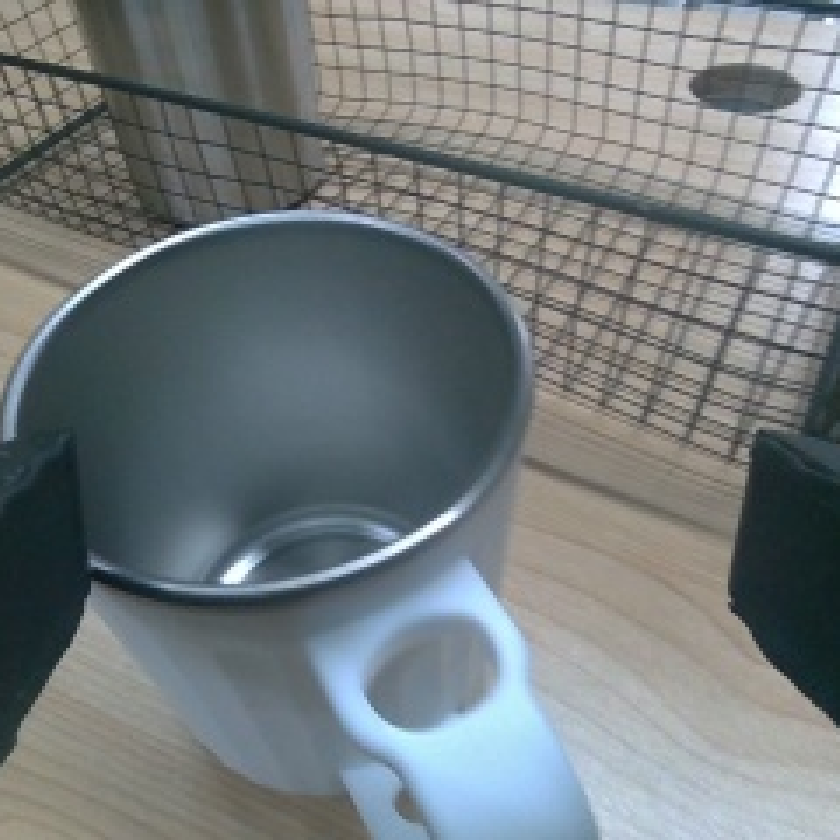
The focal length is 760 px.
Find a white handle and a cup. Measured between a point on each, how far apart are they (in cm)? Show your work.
White handle: at (484, 771), depth: about 9.2 cm
Cup: at (285, 376), depth: about 17.6 cm
Gap across the image: about 6.1 cm
Depth gap = 17.6 - 9.2 = 8.4 cm
Straight-line distance = sqrt(gap across the image^2 + depth gap^2) = sqrt(6.1^2 + 8.4^2) = 10.4 cm
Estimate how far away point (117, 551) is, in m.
0.158
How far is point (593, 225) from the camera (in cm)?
30.9
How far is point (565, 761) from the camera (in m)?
0.093
